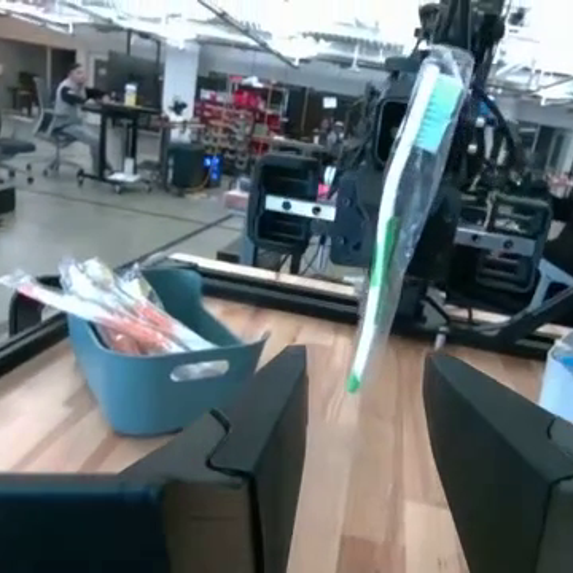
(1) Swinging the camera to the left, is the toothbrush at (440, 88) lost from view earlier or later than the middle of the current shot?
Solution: earlier
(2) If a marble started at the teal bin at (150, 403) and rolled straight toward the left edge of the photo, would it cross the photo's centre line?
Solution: no
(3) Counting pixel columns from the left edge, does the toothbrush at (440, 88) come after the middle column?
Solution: yes
